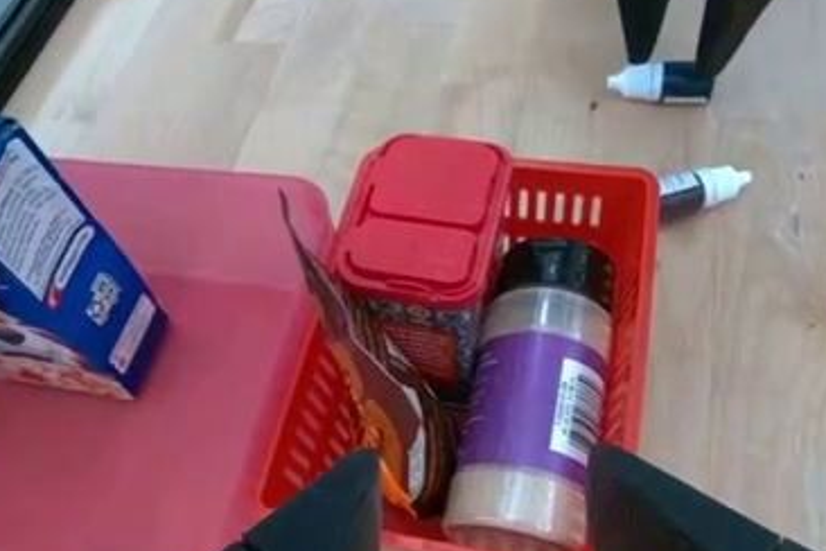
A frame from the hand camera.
[INFO] lateral move to align with the red tray near [168, 473]: Left: 109 mm
[INFO] L/R of the purple-labelled jar near [533, 396] w.r.t. gripper: Right
[INFO] distance from fingertips to the red basket near [596, 211]: 195 mm
[INFO] TCP approach distance the red tray near [168, 473]: 164 mm
[INFO] wrist frame vert delta from the tool axis to the red tray near [168, 473]: Down: 96 mm
